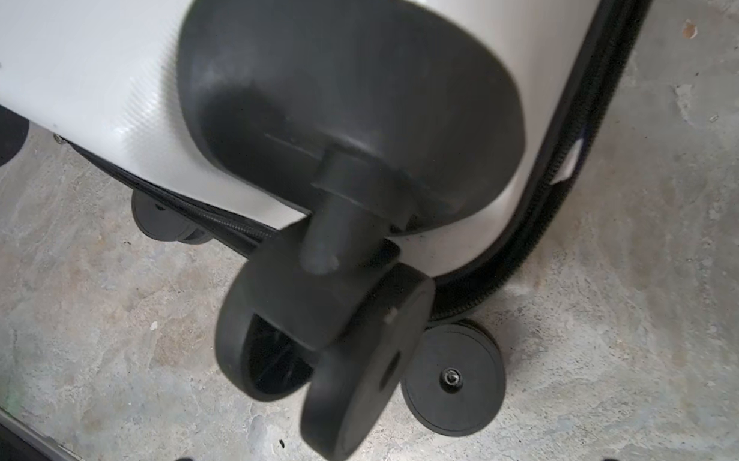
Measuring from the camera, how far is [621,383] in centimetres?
22.0

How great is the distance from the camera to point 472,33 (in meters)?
0.068

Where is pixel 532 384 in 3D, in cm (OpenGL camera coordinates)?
(10.0, -8.9, -23.8)

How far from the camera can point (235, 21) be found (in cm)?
7.6

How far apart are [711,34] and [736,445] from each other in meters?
0.216

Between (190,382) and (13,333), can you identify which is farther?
(13,333)

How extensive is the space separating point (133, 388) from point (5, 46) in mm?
331

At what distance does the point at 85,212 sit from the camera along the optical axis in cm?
43.4

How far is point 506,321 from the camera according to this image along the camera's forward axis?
0.822 ft

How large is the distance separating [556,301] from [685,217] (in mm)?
83

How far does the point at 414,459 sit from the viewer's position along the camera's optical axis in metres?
0.257

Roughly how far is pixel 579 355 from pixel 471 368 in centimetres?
6.7

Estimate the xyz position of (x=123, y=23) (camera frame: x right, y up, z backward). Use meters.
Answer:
(-0.054, 0.043, -0.095)

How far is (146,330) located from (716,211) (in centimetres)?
43.4

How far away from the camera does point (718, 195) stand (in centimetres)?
21.9

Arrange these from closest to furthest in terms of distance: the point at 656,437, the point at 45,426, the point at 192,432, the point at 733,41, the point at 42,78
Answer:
the point at 42,78
the point at 656,437
the point at 733,41
the point at 192,432
the point at 45,426

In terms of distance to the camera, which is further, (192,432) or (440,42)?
(192,432)

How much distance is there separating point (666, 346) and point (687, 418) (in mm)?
36

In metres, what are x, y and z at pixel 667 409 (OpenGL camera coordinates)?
(0.164, -0.092, -0.209)

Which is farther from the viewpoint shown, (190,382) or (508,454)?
(190,382)

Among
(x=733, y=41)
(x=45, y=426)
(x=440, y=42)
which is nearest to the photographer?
(x=440, y=42)

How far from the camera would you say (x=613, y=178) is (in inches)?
9.53

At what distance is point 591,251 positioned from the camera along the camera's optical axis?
0.239 metres
